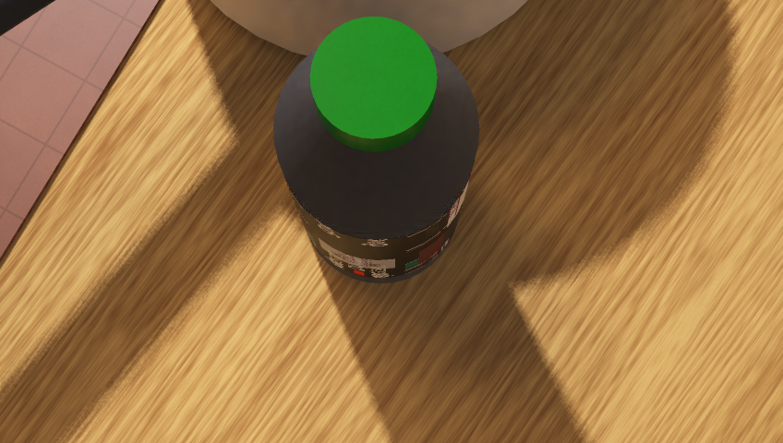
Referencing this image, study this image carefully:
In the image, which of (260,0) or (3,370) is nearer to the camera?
(260,0)

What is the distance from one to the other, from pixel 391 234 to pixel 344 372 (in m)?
0.107

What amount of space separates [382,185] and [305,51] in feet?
0.472

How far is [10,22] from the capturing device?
1.197 feet

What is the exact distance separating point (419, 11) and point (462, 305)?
0.106m

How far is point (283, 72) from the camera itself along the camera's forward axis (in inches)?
18.26

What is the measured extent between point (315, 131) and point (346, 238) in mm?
50

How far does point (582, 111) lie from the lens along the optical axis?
46.1 cm

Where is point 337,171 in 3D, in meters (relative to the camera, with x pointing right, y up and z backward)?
(-0.014, 0.013, -0.325)

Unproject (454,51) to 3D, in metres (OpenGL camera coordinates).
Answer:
(0.023, 0.062, -0.465)

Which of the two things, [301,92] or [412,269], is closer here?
[301,92]

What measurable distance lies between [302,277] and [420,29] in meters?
0.097

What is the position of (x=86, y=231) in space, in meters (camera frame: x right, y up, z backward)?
(-0.109, -0.003, -0.453)

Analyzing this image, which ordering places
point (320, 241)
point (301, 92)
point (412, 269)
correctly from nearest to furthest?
point (301, 92) → point (320, 241) → point (412, 269)

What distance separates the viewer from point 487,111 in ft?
1.512

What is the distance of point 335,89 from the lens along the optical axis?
299mm

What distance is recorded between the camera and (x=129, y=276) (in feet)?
1.478

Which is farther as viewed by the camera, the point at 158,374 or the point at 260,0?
the point at 158,374

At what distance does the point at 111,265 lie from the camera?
1.480 ft

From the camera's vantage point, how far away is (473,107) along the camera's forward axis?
0.345 metres

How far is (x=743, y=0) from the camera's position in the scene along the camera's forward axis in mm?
468

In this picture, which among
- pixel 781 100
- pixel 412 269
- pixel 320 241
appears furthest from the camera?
pixel 781 100

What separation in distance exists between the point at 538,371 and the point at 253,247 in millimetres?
110
